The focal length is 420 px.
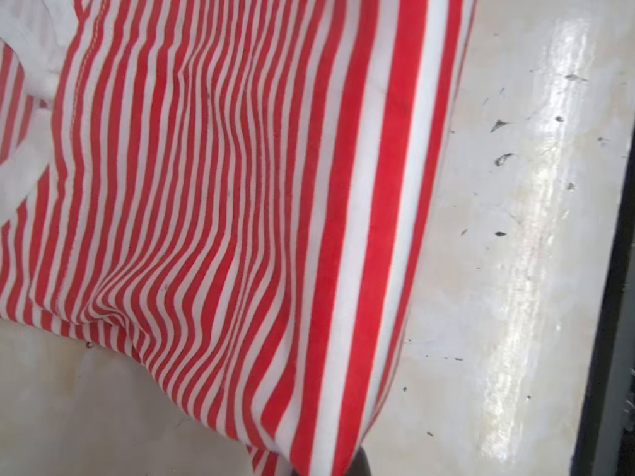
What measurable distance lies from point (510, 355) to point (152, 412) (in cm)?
16.8

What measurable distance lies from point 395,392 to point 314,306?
128mm

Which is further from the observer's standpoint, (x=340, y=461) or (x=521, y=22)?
(x=521, y=22)

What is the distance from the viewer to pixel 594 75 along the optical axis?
184 millimetres

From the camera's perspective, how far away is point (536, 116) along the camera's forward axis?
18.6 centimetres

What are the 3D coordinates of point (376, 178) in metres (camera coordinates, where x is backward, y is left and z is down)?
(-0.075, -0.011, -0.010)

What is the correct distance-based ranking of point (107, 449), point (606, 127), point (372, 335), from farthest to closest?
point (107, 449)
point (606, 127)
point (372, 335)

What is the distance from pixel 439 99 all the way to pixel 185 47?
14.6 centimetres

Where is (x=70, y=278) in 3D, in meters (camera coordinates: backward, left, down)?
(-0.198, 0.115, 0.018)

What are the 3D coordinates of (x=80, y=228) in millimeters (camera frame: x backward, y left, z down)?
(-198, 110, -4)

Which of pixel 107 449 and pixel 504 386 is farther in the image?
pixel 107 449

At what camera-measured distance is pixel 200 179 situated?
18.5cm

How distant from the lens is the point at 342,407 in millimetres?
78

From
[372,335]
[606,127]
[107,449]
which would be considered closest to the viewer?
[372,335]

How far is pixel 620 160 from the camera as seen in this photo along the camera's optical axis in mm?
182

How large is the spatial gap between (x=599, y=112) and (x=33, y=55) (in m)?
0.259

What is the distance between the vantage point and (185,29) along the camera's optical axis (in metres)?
0.188

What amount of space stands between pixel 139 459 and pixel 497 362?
173 millimetres

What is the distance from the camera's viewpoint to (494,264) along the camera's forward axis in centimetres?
18.6

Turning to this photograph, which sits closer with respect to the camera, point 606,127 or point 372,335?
point 372,335

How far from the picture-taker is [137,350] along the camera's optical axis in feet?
0.628

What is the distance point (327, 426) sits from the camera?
0.078 meters

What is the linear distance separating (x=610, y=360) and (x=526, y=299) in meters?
0.041
